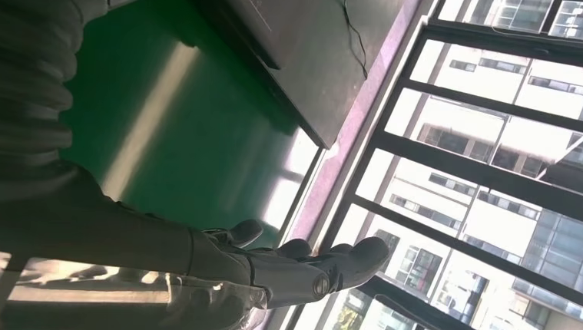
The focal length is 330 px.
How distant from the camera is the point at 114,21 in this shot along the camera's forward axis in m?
0.336

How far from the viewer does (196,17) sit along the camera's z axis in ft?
1.337

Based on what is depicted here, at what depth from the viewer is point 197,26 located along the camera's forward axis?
41.4 centimetres

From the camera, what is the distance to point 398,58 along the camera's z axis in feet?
10.181

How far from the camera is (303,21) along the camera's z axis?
44.4 centimetres

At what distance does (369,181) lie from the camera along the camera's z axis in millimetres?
3142

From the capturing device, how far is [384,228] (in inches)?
118.24
